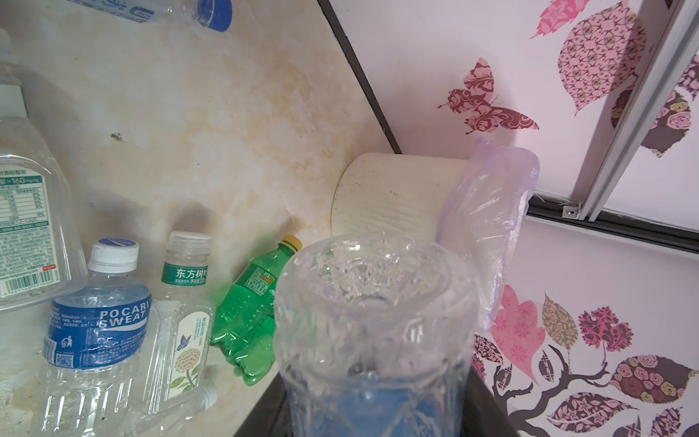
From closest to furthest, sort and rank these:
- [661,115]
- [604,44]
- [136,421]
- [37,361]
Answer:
[37,361] < [136,421] < [604,44] < [661,115]

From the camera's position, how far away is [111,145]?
10.60 inches

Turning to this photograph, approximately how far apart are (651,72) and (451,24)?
0.822 ft

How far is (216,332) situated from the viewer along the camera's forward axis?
0.36m

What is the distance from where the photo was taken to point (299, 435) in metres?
0.08

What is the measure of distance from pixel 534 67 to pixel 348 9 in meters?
0.30

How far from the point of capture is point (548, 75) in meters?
0.41

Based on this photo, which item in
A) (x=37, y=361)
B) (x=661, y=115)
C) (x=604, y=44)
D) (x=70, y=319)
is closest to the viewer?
(x=70, y=319)

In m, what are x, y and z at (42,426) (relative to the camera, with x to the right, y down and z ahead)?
(-0.234, 0.150, 0.241)

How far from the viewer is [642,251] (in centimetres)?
54.9

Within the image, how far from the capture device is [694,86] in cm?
31.6

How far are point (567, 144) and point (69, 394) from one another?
71.9 centimetres

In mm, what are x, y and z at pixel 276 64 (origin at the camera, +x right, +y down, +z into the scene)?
(-93, -186, 378)

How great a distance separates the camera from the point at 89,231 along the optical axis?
0.892 ft

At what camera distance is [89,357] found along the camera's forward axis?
241mm

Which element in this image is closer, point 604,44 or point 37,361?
point 37,361

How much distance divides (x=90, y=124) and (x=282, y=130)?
0.661 feet

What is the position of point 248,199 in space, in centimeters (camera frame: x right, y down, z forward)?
(-13.2, -2.4, 39.2)

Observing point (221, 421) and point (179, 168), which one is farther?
point (221, 421)

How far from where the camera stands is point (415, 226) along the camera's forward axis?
1.400ft

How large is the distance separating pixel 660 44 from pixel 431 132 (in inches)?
16.00

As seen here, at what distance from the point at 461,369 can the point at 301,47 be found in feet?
1.40
